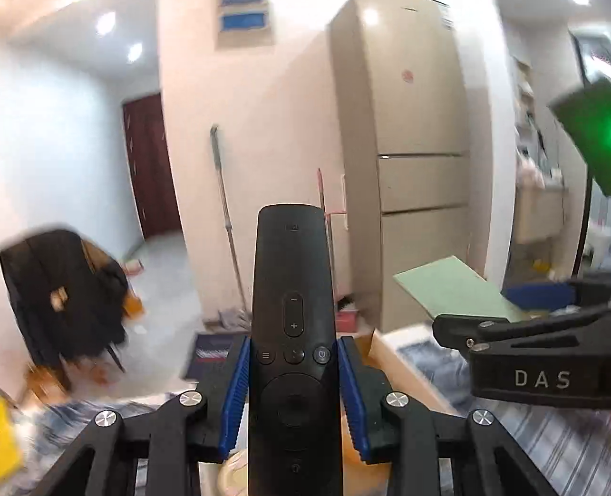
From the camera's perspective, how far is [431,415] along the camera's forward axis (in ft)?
0.216

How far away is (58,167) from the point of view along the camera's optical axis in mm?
1819

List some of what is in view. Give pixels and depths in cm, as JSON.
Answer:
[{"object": "black remote control", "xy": [294, 309], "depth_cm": 12.2}]

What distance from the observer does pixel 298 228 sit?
0.479 feet

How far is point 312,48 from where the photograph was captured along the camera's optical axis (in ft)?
4.469

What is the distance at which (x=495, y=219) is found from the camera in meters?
1.453

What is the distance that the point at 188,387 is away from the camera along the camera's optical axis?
1238mm

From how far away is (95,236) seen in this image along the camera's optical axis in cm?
245.7

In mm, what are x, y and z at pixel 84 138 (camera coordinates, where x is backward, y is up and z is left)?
(-2301, 1228, 2324)

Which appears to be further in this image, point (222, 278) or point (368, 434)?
point (222, 278)

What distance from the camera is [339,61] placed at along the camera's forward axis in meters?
1.293

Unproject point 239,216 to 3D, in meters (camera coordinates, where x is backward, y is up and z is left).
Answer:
(-1.558, 0.174, 0.355)

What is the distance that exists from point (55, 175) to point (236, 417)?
280.0 centimetres

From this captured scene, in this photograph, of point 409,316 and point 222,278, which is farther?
point 222,278

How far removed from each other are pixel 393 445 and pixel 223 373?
5.9cm

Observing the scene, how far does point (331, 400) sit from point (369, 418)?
0.109 ft

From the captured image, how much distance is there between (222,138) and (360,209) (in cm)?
80.9

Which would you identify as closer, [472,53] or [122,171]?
[472,53]
